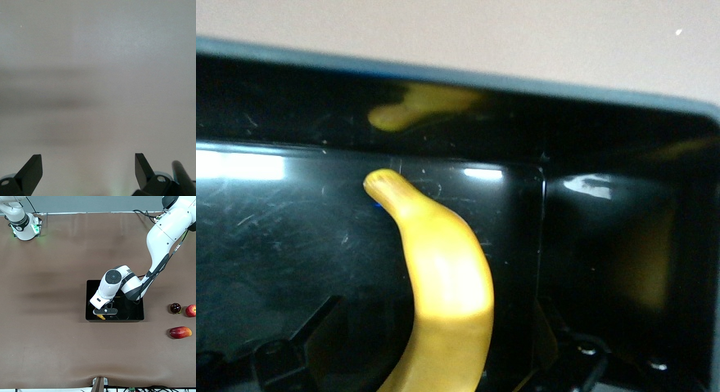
How far does the camera sit from the yellow banana at pixel (441, 285)?
=> 13.5 cm
how far left right up down to get on the yellow banana at pixel (441, 285)
=> 0.2 cm right, 2.8 cm up
